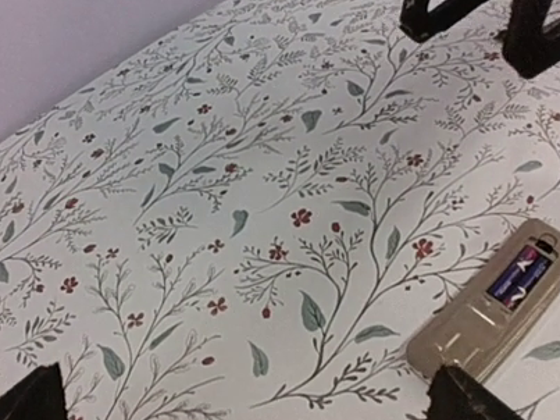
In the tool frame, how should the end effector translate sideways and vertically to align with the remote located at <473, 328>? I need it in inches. The sideways and vertical offset from the gripper's axis to the remote located at <473, 328> is 4.9in to the right and 3.8in down.
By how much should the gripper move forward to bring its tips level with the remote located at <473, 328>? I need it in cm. The approach-axis offset between the TCP and the remote located at <473, 328> is 10.5cm.
